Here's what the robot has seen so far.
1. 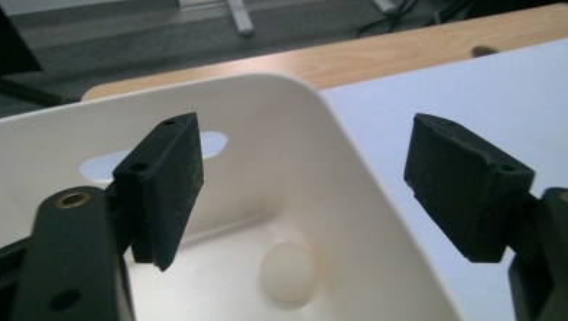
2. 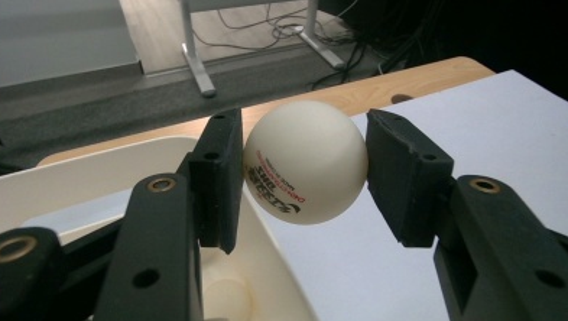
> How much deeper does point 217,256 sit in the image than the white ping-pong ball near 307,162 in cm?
19.0 centimetres more distance.
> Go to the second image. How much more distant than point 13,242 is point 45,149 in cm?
Point 45,149 is 125.1 centimetres farther back.
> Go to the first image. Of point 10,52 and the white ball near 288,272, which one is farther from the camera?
Point 10,52, by depth.
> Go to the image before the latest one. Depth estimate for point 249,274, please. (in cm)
Its depth is about 24.4 centimetres.
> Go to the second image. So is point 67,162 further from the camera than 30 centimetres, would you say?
no
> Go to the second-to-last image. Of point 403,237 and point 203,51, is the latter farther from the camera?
yes
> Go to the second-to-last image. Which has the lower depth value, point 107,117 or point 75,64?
That would be point 107,117.
